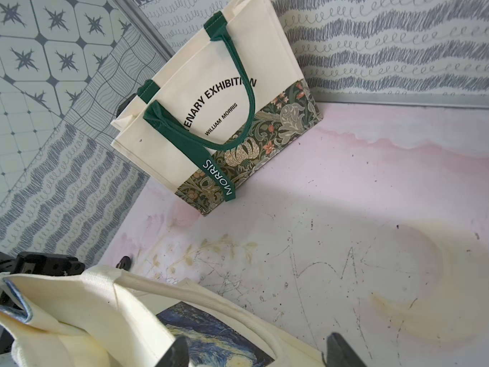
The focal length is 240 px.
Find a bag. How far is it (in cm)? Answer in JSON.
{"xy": [228, 99], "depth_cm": 45.5}
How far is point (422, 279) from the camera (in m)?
0.323
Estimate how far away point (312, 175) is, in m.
0.475
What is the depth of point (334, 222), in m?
0.415
